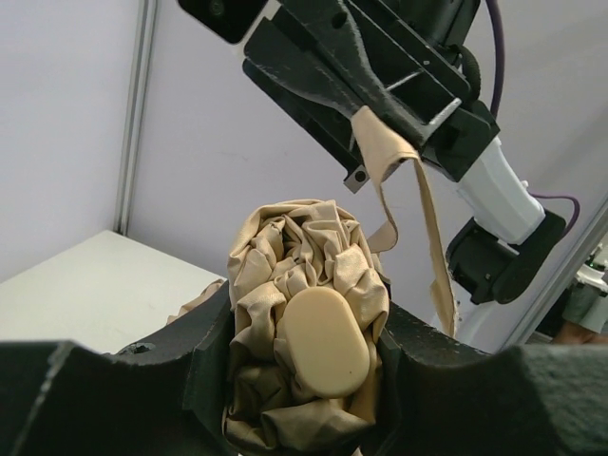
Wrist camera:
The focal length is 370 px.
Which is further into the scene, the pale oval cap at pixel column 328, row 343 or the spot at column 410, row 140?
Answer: The spot at column 410, row 140
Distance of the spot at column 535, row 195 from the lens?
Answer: Approximately 75.4 centimetres
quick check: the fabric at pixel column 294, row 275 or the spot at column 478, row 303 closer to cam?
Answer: The fabric at pixel column 294, row 275
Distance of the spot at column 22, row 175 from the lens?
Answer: Approximately 63.5 centimetres
